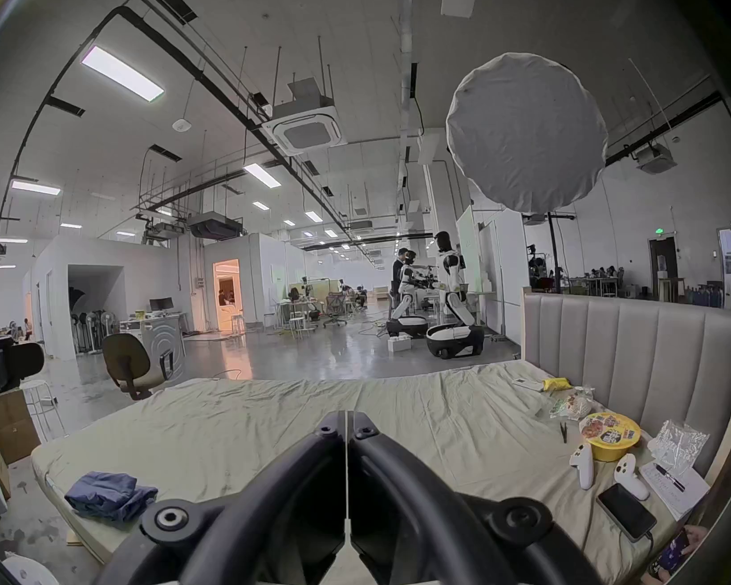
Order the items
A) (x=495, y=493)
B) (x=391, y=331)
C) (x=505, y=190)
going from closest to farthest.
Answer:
(x=495, y=493) < (x=505, y=190) < (x=391, y=331)

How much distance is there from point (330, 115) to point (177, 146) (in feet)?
16.58

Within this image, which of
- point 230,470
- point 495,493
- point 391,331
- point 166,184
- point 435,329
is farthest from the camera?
point 166,184

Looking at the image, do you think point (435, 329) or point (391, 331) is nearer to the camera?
point (435, 329)

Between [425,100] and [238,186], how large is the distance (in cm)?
619.8

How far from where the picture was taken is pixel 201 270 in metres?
7.19

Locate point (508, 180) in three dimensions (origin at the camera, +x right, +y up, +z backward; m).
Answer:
(0.752, 0.587, -1.113)

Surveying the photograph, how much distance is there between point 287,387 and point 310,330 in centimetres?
510.5

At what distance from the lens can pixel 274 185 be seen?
507.3cm

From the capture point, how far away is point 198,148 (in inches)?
201.45

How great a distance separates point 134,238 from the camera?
5.69 metres

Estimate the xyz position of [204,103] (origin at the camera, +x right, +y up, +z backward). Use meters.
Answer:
(-3.331, 4.161, -3.667)

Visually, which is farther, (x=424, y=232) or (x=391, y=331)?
(x=424, y=232)

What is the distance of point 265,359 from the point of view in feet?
12.42

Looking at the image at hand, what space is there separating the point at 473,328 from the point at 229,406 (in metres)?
2.77

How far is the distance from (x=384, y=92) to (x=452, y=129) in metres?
5.10

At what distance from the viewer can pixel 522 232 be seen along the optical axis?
8.072 feet

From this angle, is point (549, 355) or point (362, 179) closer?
point (549, 355)

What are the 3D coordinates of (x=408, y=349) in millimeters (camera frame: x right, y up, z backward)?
(642, -847, -3681)

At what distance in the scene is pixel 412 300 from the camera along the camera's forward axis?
177.06 inches

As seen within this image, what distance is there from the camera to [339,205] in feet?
28.99

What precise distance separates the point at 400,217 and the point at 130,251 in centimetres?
873.9

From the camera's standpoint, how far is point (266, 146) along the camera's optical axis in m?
3.85
